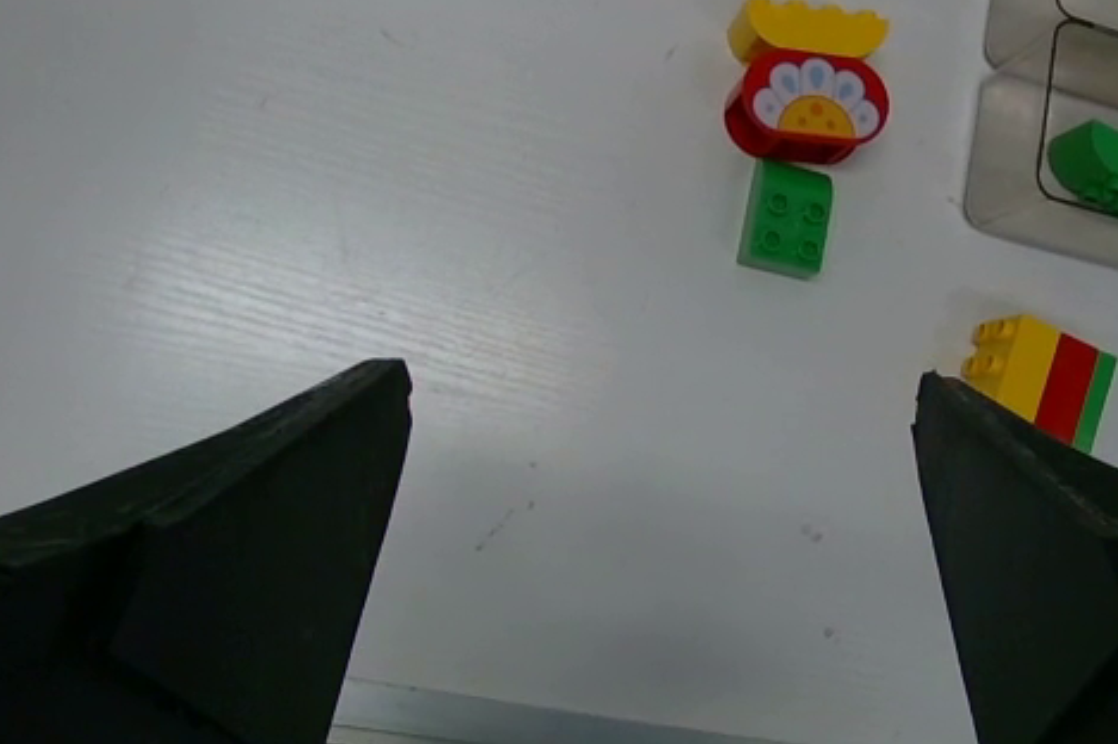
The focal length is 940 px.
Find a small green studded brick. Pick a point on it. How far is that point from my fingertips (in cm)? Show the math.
Where the fingertips would meet: pixel (655, 390), depth ≈ 14.9 cm
Small green studded brick: pixel (785, 199), depth ≈ 38.4 cm
Forward = object depth − fingertip depth = 38.4 − 14.9 = 23.5 cm
Right of the fingertips ≈ 4.4 cm
Down from the fingertips ≈ -5.2 cm
Total distance = √(forward² + right² + down²) = √(23.5² + 4.4² + (-5.2)²) = 24.5 cm
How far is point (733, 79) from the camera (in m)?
0.410
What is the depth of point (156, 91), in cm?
35.8
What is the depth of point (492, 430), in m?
0.367
